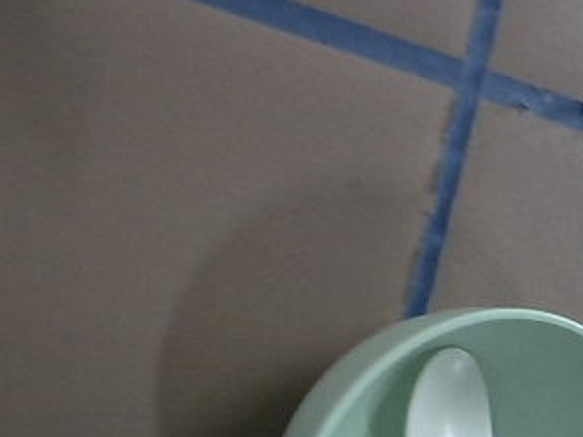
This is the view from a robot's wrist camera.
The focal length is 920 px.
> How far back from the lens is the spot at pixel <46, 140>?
10.2in
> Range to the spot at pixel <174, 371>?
11.0in
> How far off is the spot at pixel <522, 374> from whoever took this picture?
11.1in
